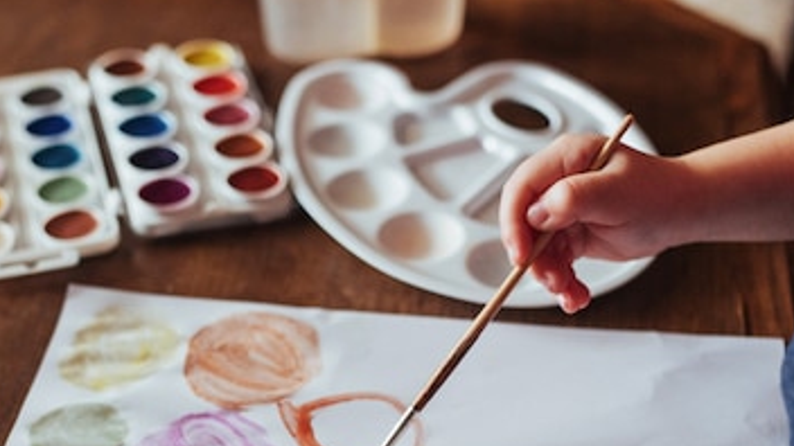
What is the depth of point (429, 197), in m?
0.808
